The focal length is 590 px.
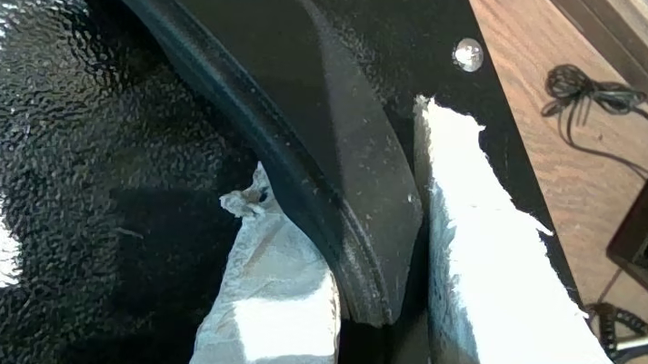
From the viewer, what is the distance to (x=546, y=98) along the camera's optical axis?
589mm

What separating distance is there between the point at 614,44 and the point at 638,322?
1.048 feet

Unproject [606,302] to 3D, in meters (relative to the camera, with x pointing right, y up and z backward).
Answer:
(0.313, -0.134, -0.654)

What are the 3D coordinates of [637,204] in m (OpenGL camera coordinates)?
(0.346, -0.025, -0.646)

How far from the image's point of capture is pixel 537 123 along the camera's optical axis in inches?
23.25

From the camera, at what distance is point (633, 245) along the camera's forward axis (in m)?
0.627

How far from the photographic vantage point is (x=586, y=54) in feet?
1.943

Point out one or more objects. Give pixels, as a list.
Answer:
- curved black handle (284,63)

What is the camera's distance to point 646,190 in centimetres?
64.5

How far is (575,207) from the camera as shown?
24.67 inches

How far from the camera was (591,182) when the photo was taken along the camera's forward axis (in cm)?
63.0

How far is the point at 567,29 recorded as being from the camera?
1.891 feet
